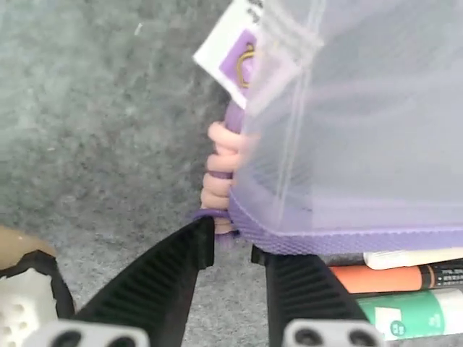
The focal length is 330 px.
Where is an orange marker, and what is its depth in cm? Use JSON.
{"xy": [359, 278], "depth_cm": 14.3}
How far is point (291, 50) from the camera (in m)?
0.103
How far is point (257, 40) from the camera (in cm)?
10.5
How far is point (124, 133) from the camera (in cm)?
11.9
